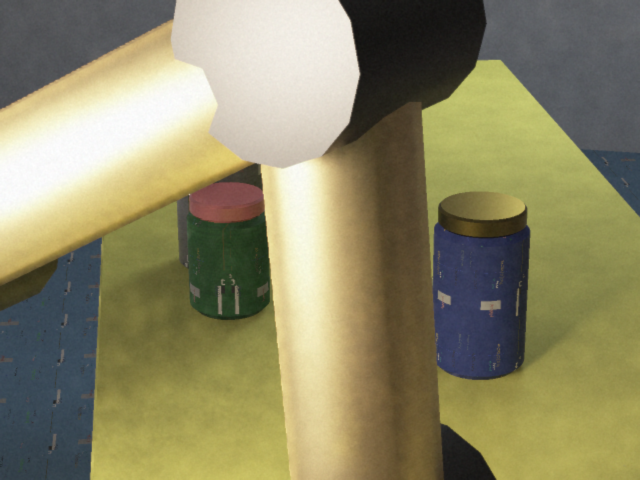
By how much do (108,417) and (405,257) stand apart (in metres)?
0.486

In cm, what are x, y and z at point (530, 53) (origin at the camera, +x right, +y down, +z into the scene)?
(52.4, -46.4, 383.5)

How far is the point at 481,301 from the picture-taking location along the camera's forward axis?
1181mm

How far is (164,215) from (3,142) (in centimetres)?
82.0

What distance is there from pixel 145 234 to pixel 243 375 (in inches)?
13.07

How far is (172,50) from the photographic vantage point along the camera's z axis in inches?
28.09

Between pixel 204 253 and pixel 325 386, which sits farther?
pixel 204 253

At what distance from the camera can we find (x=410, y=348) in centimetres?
74.5

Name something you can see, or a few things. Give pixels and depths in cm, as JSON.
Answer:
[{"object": "jar", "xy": [480, 284], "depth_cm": 117.6}]

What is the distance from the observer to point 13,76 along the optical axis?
4.181 metres

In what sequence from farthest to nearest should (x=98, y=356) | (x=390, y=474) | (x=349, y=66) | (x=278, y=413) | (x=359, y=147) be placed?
(x=98, y=356), (x=278, y=413), (x=390, y=474), (x=359, y=147), (x=349, y=66)

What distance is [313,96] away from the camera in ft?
2.206

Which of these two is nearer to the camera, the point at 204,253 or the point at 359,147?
the point at 359,147

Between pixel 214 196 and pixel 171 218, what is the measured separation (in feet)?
0.847

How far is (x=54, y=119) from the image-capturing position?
733 millimetres

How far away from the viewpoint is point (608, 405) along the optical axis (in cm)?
117.0

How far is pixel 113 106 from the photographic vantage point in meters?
0.720

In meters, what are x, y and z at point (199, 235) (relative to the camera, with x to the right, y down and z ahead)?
(-0.101, -0.004, 1.295)
